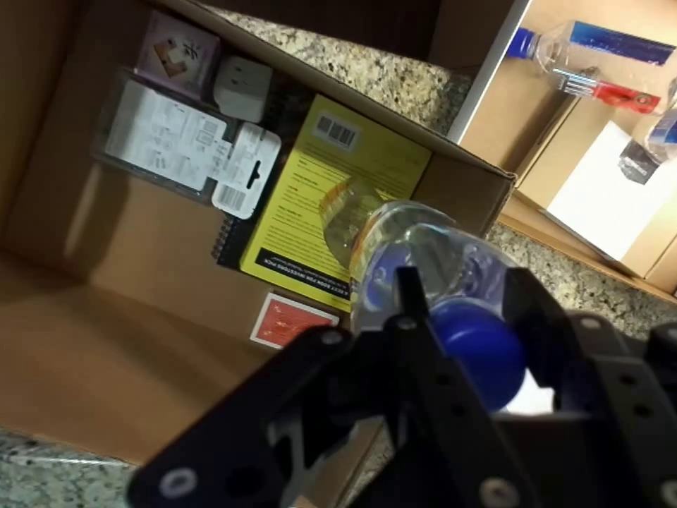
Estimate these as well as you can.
Query: Find the depth of point column 375, row 443. Use m.
Result: ~0.411 m
Query: What depth does the camera see the carton near column 604, row 198 at, in m?
Result: ~0.612 m
Query: Let me know whether point column 32, row 250 is farther from the camera than 1 m. (Y/N)
Result: N
Query: Depth estimate for point column 467, row 324, please. Use m.
Result: ~0.143 m
Query: Distance of point column 144, row 243 from the lens, in m?
Result: ~0.605 m
Query: Point column 197, row 252 is less than 1 m from camera, true? (Y/N)
Result: Y
Query: Distance from point column 462, row 447 to the carton near column 604, row 198, in m?
Result: ~0.624 m
